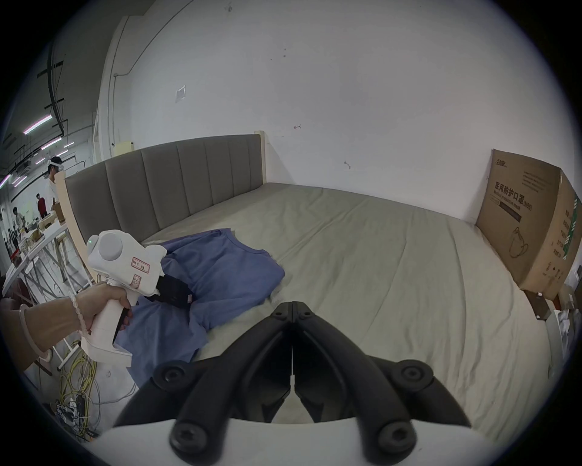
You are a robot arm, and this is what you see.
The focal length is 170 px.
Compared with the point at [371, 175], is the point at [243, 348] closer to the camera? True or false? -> true
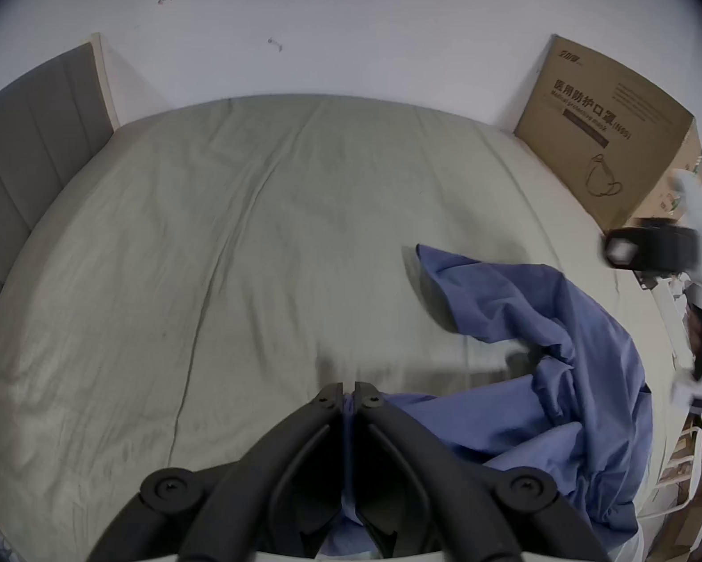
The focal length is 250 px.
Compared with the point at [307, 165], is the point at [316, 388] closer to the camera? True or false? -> true
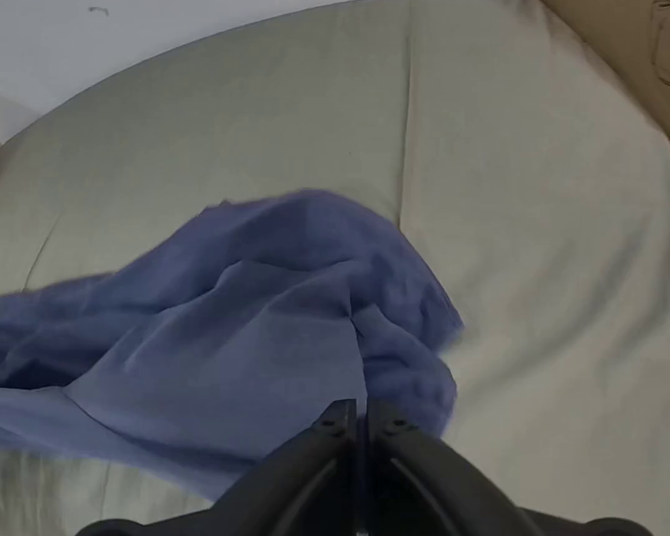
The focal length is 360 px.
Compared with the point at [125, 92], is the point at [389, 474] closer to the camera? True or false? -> true
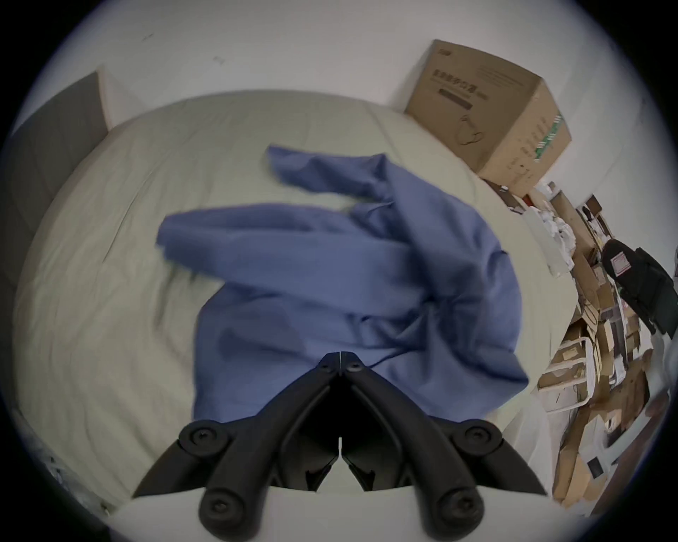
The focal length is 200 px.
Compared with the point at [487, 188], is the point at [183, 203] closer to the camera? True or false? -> true
